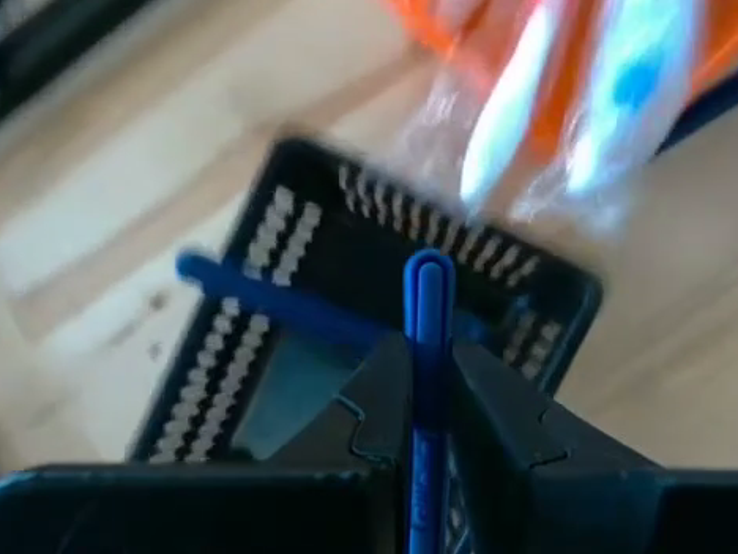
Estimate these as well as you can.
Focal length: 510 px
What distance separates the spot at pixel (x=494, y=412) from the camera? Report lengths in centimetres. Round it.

~7 centimetres

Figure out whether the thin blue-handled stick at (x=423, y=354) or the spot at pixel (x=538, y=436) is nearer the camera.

The spot at pixel (x=538, y=436)

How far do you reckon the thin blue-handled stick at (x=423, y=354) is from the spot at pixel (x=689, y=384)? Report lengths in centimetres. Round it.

~16 centimetres

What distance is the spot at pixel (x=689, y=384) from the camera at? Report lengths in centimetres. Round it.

~20 centimetres

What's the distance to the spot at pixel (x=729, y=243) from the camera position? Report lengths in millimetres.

~195 millimetres

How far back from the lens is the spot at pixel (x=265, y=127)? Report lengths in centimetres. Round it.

~22 centimetres

